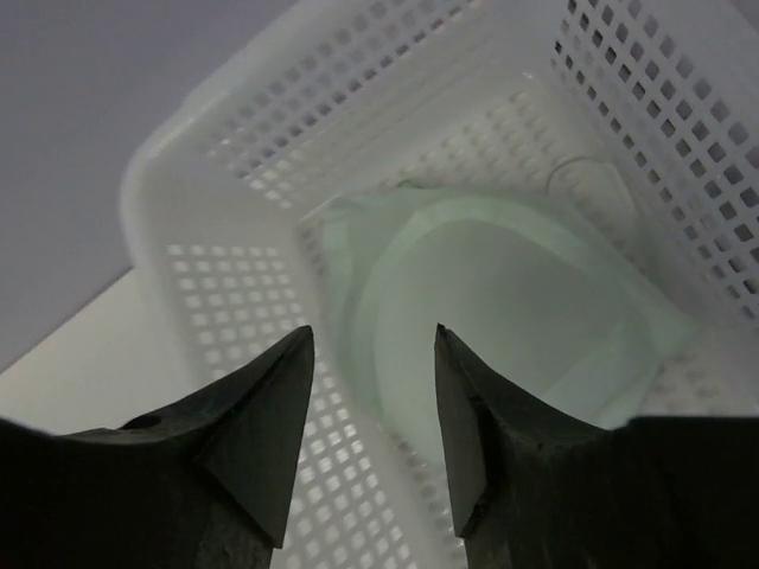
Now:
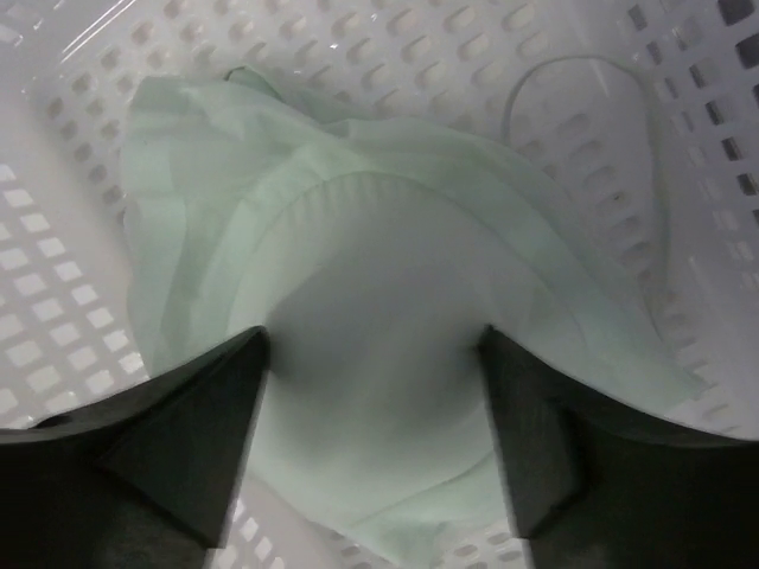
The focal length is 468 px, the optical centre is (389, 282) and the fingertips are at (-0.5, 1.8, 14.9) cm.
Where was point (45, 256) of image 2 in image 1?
[292, 312]
